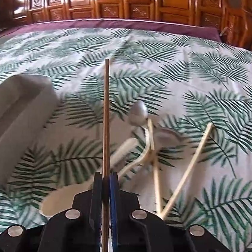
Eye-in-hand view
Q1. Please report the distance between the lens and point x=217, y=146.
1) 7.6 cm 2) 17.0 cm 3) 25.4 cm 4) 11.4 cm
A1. 3) 25.4 cm

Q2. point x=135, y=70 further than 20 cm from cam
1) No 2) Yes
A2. 2) Yes

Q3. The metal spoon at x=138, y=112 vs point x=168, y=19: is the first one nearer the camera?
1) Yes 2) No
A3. 1) Yes

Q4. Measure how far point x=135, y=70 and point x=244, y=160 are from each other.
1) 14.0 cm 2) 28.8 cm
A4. 2) 28.8 cm

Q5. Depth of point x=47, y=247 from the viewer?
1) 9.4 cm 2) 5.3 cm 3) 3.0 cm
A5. 2) 5.3 cm

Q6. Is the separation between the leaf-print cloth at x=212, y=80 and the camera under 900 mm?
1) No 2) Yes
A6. 2) Yes

